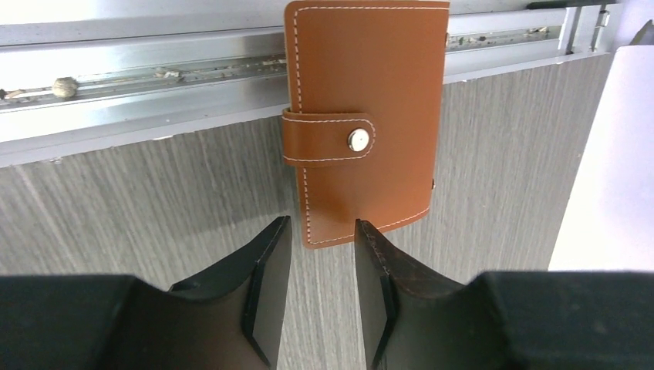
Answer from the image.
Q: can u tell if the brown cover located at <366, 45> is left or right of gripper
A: Confirmed: right.
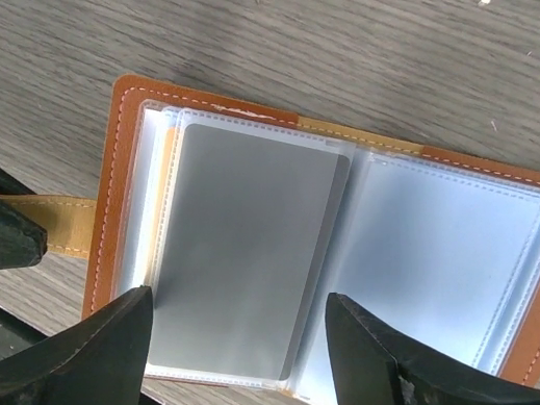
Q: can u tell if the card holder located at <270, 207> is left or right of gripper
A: Confirmed: right.
